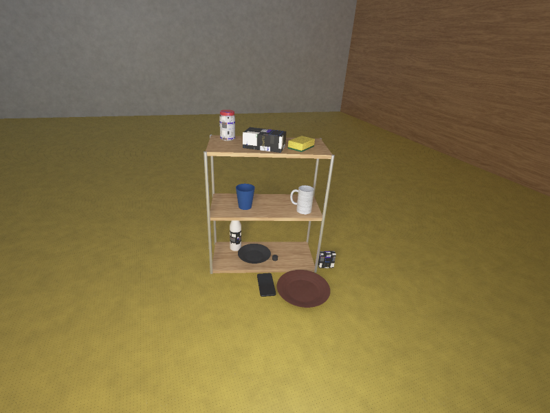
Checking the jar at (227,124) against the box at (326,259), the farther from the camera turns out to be the box.
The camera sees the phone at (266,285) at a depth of 1.42 metres.
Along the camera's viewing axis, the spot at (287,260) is 1.58 metres out.
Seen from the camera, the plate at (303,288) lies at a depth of 1.42 metres.
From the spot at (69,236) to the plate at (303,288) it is 1.29 metres.
